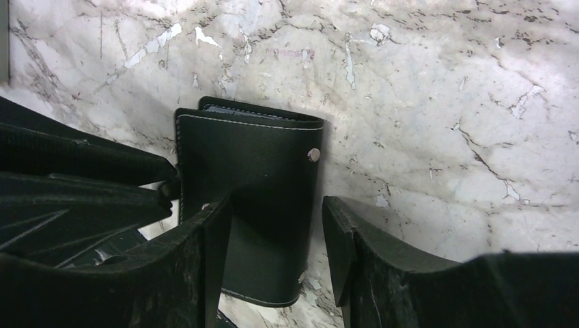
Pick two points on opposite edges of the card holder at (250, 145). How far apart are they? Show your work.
Actual size ≈ 10.6 cm
Edge pixels: (227, 293), (251, 105)
Size in pixels = √((251 − 227)² + (293 − 105)²) = 190 px
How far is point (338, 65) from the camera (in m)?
0.13
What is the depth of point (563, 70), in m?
0.10
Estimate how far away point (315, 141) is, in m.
0.14
